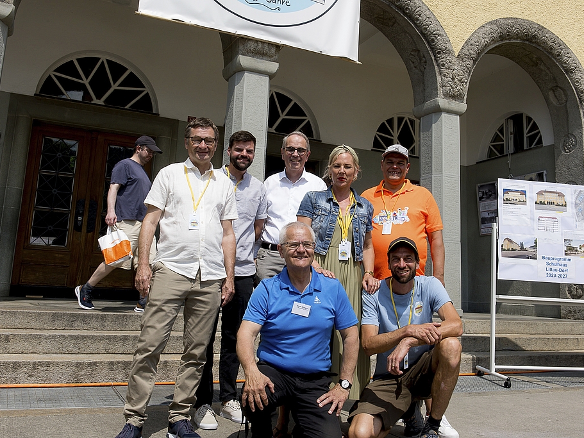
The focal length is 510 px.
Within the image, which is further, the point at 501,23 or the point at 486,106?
the point at 486,106

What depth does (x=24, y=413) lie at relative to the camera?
3183 millimetres

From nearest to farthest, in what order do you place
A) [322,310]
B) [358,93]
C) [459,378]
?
1. [322,310]
2. [459,378]
3. [358,93]

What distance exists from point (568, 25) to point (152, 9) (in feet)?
20.7

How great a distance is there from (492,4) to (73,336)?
22.0ft

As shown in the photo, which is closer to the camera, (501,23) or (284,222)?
(284,222)

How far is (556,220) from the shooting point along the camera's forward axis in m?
5.53

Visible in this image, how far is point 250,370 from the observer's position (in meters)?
2.59

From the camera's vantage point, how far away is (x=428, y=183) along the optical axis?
6.59 m

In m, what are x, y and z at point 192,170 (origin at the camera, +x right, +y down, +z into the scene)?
(-0.63, -0.31, 3.25)

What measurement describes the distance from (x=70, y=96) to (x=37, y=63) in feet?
1.96

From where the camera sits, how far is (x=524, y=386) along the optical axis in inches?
193

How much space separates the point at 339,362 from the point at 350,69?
24.2 feet

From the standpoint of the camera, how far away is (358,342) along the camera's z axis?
2.85 metres

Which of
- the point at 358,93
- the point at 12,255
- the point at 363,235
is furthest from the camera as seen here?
the point at 358,93

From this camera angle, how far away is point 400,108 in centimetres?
980

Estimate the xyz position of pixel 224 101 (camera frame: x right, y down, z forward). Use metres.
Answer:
(-1.09, -1.90, 8.19)

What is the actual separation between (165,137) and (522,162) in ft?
20.5

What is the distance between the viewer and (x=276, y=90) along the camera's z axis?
28.7ft

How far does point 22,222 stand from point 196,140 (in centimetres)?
497

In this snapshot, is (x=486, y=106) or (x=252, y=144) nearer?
(x=252, y=144)

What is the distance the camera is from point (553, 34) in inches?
297

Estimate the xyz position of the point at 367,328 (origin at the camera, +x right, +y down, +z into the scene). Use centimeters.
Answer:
(45, 65, 305)
